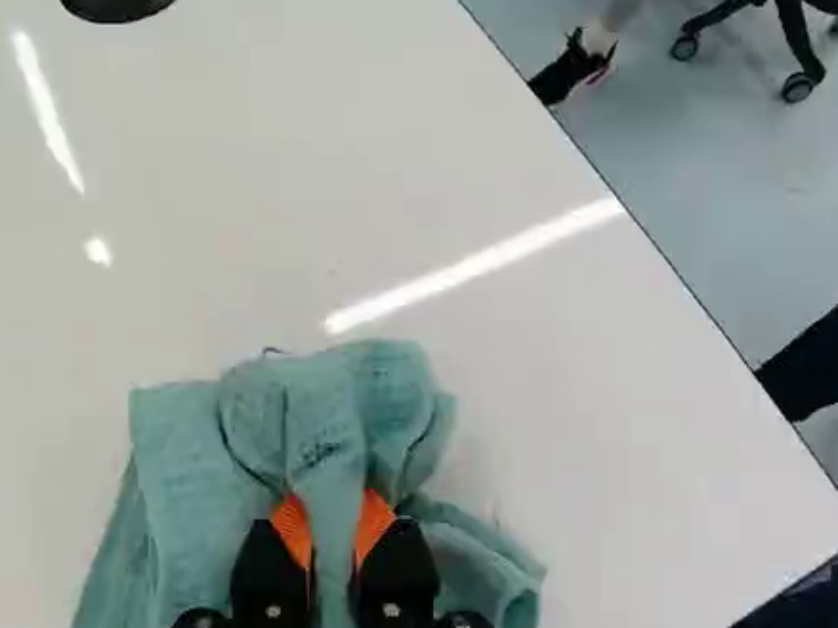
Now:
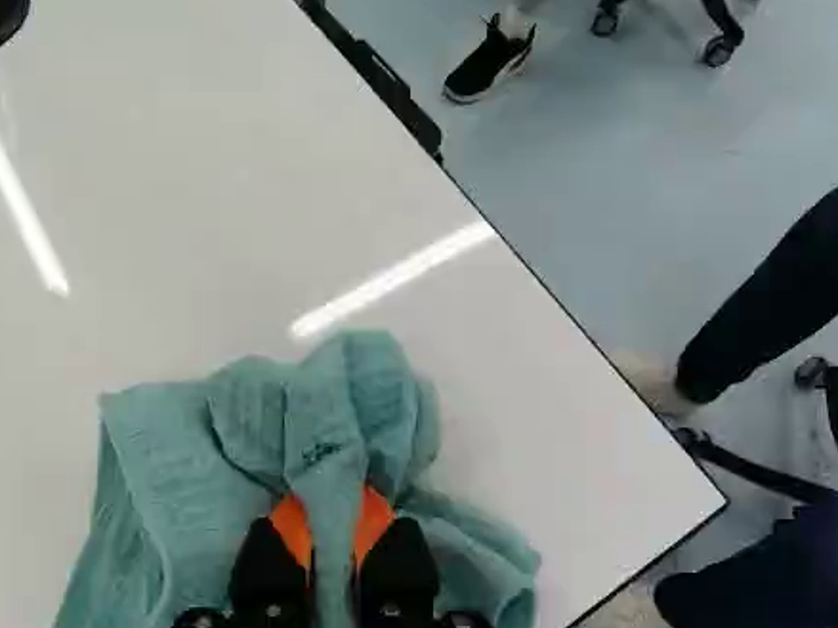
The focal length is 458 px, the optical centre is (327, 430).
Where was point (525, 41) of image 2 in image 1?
[605, 58]
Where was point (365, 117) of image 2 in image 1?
[520, 115]
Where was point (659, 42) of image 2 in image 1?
[737, 73]
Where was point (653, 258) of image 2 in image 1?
[714, 289]
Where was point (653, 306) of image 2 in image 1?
hidden
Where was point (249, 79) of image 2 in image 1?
[405, 67]
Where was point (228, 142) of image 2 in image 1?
[383, 127]
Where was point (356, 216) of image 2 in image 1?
[509, 212]
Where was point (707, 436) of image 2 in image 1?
hidden
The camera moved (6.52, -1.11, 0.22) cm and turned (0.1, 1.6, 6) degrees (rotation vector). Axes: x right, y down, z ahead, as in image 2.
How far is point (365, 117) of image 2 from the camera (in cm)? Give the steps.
In image 1: (520, 115)
Lens distortion: small
With the camera's turn undone = (520, 115) rotated by (-0.1, -1.6, -6) degrees = (472, 102)
Shift in x = 472 - 365 = 107 px
Pixels from centre = 472 - 327 = 145 px
Depth = (focal length · move right - pixels from centre · move ahead) / shift = (458 · 6.52 - 145 · 0.22) / 107 = (2986.16 - 31.9) / 107 = 2954.26 / 107 = 27.6 cm
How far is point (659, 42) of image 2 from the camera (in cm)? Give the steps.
In image 1: (737, 73)
Lens distortion: too large to triangulate
Depth by eye ≈ 136.7 cm
